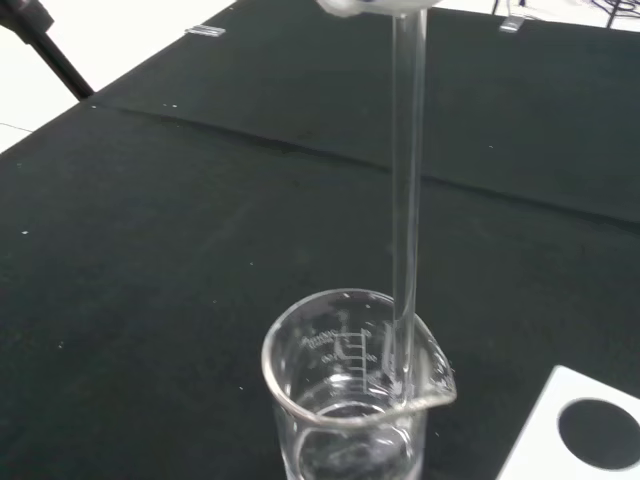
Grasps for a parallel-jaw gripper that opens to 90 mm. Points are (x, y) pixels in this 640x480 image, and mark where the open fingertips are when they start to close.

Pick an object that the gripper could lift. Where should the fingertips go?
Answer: [[249, 398], [466, 389]]

